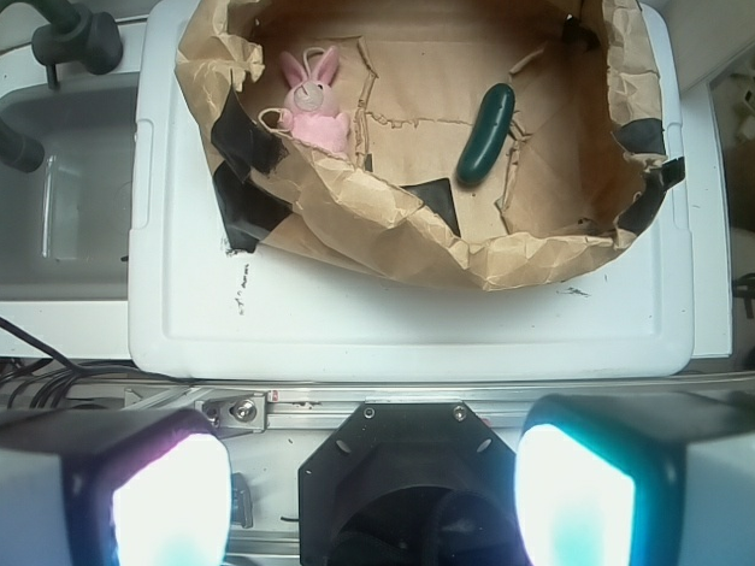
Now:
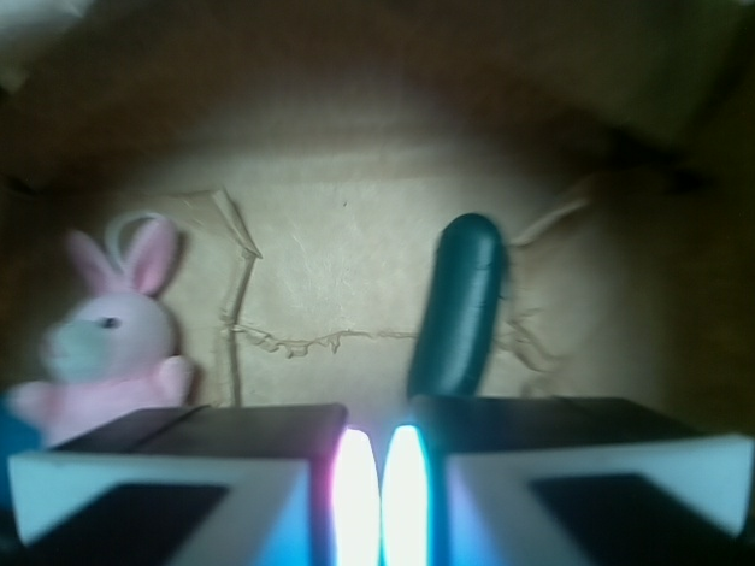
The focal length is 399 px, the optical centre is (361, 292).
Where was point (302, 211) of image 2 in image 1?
[400, 55]
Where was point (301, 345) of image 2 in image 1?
[399, 122]
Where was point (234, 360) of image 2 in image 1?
[364, 127]
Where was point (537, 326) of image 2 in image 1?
[518, 119]
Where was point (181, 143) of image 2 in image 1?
[337, 14]
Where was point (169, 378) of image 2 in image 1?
[342, 120]
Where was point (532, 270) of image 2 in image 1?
[518, 92]
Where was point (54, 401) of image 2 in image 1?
[294, 119]
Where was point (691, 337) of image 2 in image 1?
[597, 129]
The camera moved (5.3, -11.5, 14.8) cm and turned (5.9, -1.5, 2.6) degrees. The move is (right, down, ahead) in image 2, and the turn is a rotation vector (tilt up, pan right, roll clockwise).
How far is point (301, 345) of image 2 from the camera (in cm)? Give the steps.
Match in image 1: (399, 122)
Lens distortion: small
Without the rotation = (399, 122) rotated by (-5.9, 1.5, -2.6) degrees = (401, 167)
Parallax in y = 167 - 345 = -178 px
Pixels from centre = 167 - 292 = -125 px
Depth = (focal length × move down - pixels from centre × move ahead) / parallax = (399 × (-11.5) - (-125) × 14.8) / (-178) = (-4588.5 - (-1850)) / (-178) = -2738.5 / (-178) = 15.4 cm
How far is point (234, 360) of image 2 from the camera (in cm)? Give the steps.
Match in image 1: (364, 127)
Lens distortion: small
Without the rotation = (364, 127) rotated by (-5.9, 1.5, -2.6) degrees = (368, 173)
Parallax in y = 173 - 360 = -187 px
Pixels from centre = 173 - 292 = -119 px
Depth = (focal length × move down - pixels from centre × move ahead) / parallax = (399 × (-11.5) - (-119) × 14.8) / (-187) = (-4588.5 - (-1761.2)) / (-187) = -2827.3 / (-187) = 15.1 cm
